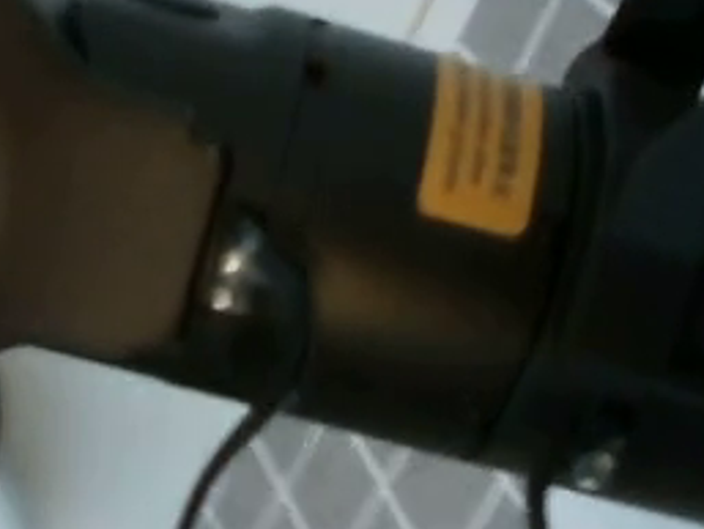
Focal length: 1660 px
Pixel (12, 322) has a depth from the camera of 21.5 centimetres.
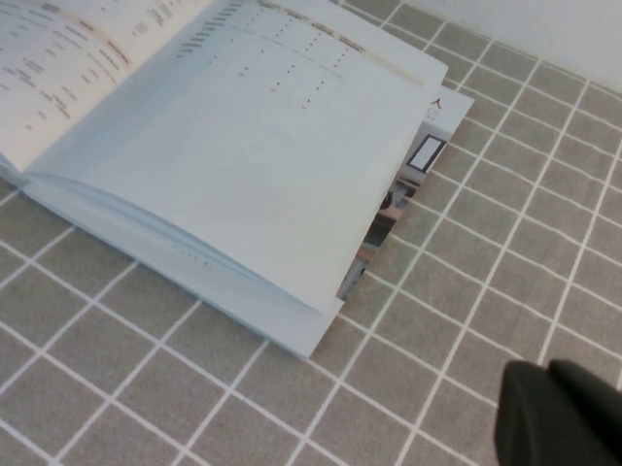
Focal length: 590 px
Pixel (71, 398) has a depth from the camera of 31.3 centimetres.
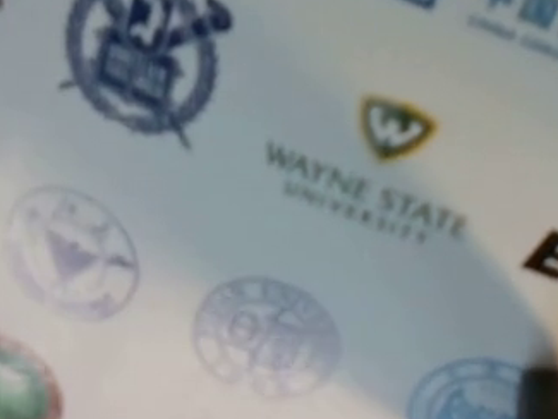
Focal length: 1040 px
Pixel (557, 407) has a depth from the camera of 10.3 centimetres.
